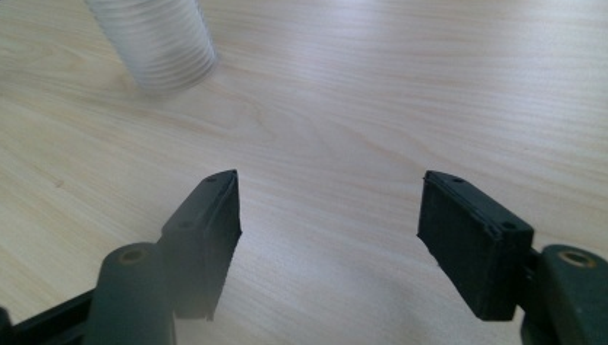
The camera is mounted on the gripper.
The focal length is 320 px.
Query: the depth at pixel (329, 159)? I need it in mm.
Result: 179
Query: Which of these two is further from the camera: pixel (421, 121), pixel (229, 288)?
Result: pixel (421, 121)
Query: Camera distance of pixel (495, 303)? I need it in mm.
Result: 71
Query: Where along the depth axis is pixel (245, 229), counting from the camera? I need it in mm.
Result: 158
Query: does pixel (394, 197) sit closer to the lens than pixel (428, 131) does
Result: Yes.
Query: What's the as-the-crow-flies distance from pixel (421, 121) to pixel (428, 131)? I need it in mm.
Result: 9
